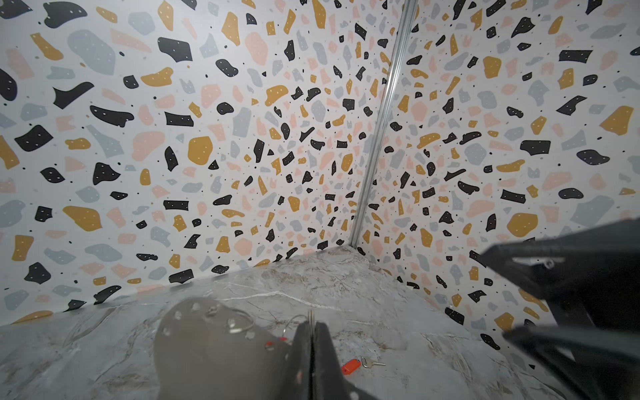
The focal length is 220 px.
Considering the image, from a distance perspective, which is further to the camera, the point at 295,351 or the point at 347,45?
the point at 347,45

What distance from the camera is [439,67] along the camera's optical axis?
720mm

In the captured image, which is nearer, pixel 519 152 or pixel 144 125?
pixel 144 125

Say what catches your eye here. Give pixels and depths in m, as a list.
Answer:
- loose key (352,366): 0.466 m

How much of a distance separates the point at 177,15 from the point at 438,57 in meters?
0.730

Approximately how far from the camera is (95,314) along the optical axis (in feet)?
1.534

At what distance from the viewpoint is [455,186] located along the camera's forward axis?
70.7 cm

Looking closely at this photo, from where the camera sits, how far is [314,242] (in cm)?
88.4

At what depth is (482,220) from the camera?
25.78 inches

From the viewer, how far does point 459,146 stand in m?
0.695

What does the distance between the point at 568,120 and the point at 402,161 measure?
410 mm

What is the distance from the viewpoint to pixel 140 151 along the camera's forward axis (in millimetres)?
469

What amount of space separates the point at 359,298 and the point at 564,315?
0.551m

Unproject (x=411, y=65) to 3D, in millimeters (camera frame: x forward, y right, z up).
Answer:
(779, 337, 476)

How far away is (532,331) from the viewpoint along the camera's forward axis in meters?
0.108

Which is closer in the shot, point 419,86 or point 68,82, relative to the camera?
point 68,82

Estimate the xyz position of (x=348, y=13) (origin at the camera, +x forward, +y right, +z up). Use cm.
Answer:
(65.0, 9.7, 53.8)

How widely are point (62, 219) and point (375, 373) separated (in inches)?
26.94
